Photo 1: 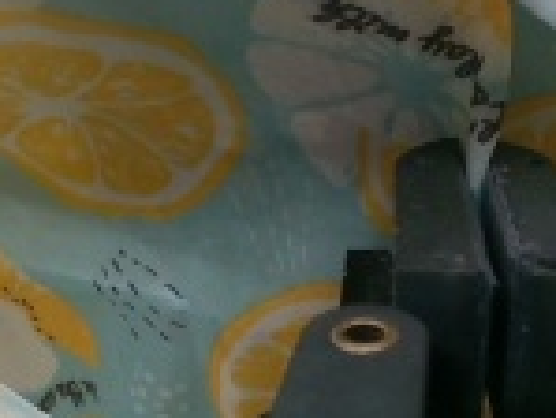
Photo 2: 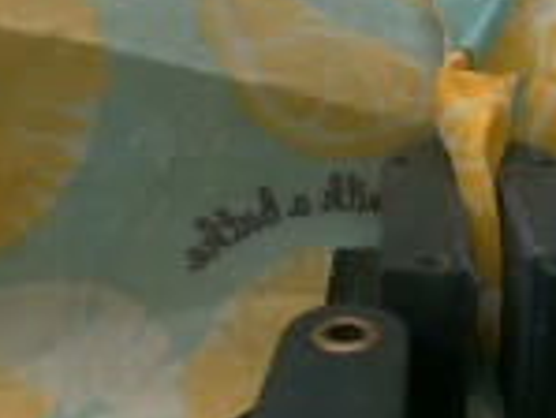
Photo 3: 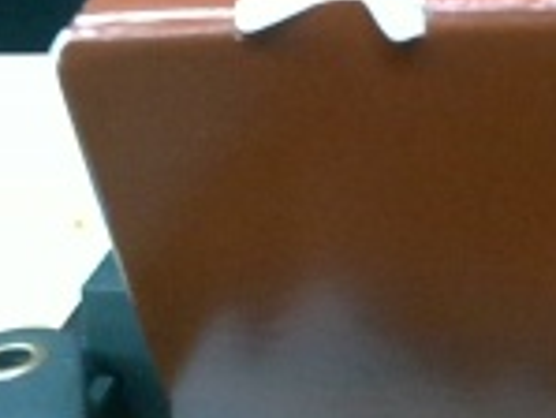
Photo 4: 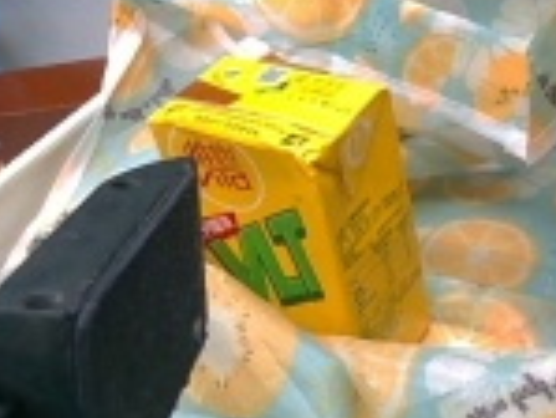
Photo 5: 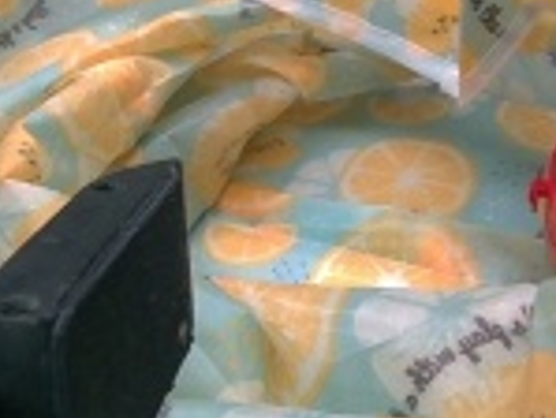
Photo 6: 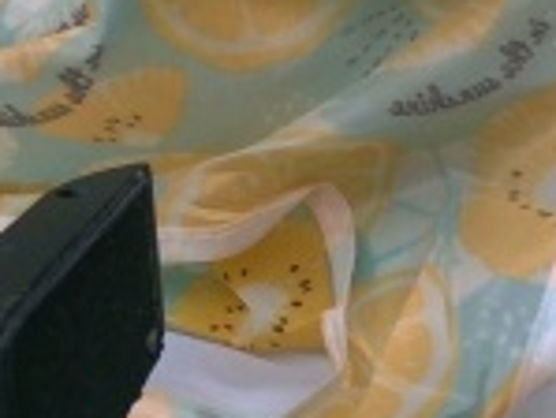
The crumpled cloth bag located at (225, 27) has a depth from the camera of 6.0 inches.
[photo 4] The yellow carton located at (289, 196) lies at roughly 9.2 inches from the camera.
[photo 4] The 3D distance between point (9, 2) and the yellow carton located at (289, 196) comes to 11.9 inches.
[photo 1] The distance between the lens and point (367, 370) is 2.6 inches.
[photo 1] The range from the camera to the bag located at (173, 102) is 4.7 inches.
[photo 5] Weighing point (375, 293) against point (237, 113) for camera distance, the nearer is point (375, 293).
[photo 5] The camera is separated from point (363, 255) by 10.3 inches.
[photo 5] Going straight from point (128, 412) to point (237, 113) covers 8.0 inches.
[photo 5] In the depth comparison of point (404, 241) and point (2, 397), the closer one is point (2, 397).
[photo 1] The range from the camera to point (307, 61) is 4.3 inches.
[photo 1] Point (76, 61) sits 4.5 inches from the camera.
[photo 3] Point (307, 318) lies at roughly 2.5 inches from the camera.
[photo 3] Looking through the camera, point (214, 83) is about 2.0 inches away.
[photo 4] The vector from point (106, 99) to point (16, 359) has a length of 10.3 inches.
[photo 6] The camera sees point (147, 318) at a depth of 3.7 inches.
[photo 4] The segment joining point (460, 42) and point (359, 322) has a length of 4.2 inches.
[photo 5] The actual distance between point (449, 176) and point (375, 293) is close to 4.6 inches.
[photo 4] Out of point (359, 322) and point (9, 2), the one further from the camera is point (9, 2).
